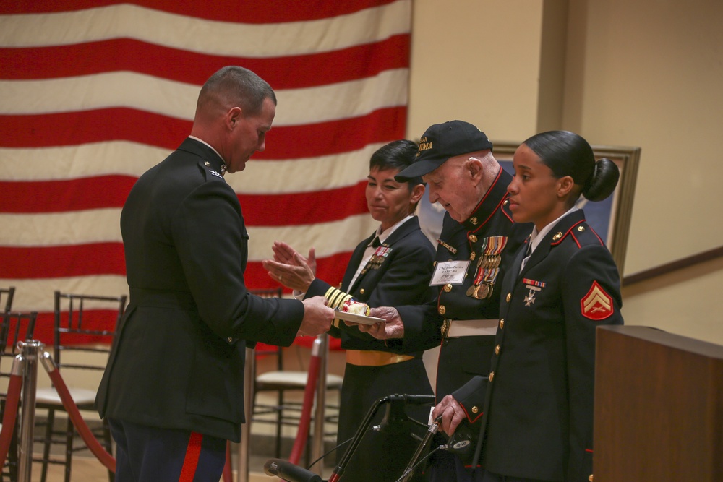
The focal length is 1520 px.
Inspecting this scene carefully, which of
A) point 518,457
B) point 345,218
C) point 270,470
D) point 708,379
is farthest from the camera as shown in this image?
point 345,218

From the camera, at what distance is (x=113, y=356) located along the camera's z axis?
12.5ft

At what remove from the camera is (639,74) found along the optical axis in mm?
9117

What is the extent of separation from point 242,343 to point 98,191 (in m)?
7.00

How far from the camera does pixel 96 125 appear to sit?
10.8m

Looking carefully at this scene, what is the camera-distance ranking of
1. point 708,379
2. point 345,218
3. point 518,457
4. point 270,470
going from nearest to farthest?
point 708,379 < point 518,457 < point 270,470 < point 345,218

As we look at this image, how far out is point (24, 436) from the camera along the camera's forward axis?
5949 millimetres

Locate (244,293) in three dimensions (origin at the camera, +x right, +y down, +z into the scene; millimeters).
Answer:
(-276, 125, 3596)

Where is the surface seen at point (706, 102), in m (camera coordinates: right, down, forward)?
(1.97, -0.79, 8.69)

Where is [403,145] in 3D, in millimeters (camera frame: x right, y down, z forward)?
(157, -355, 5652)

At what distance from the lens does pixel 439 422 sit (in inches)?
155

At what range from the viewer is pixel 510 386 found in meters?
3.58

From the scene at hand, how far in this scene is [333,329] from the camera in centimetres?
573

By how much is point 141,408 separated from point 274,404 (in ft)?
23.7

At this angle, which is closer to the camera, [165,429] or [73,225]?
[165,429]

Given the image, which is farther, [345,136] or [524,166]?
[345,136]

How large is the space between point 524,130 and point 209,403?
5826 millimetres

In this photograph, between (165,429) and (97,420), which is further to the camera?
(97,420)

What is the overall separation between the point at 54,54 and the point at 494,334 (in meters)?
7.34

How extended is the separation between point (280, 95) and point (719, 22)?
10.4 feet

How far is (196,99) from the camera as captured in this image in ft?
35.0

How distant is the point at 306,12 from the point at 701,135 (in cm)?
307

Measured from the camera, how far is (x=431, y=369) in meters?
8.27
